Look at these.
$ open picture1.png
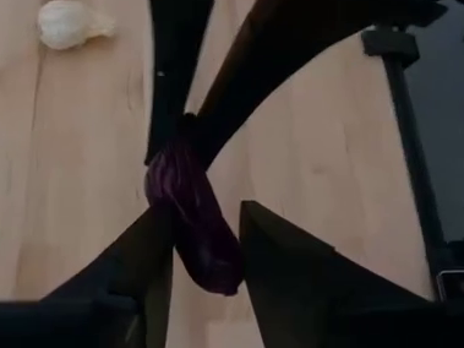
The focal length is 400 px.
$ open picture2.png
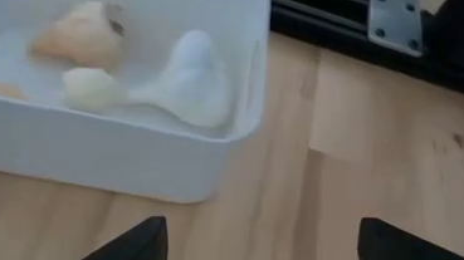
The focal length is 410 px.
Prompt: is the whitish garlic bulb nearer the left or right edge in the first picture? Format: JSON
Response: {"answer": "left"}

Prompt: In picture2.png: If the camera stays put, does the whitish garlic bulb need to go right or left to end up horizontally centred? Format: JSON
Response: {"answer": "right"}

